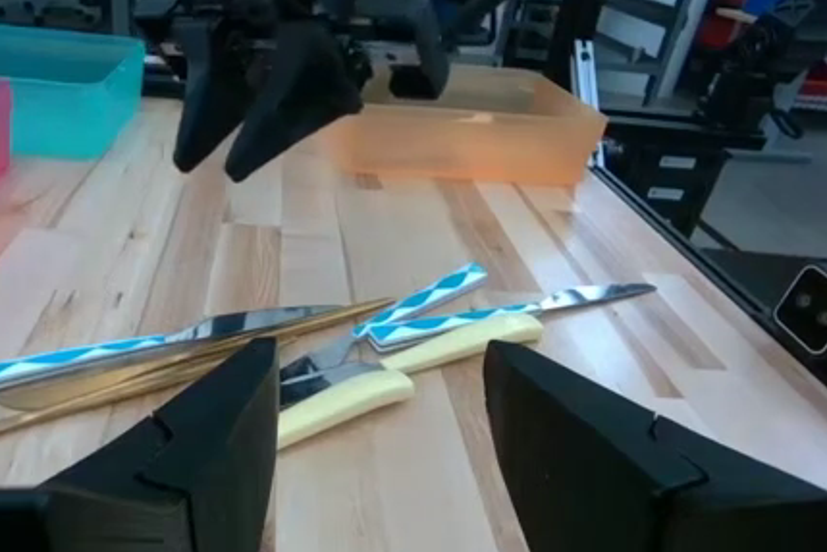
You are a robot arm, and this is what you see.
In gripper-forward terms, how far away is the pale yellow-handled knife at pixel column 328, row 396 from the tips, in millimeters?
148
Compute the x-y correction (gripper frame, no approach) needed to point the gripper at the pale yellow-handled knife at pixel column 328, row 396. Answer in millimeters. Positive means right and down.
[-9, 101]
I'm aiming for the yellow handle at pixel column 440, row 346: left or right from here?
right
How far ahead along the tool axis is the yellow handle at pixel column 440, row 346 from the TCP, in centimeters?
20.2
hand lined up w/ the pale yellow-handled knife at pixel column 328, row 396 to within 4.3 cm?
no
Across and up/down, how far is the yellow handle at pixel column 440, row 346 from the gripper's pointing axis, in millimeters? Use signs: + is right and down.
[51, 104]
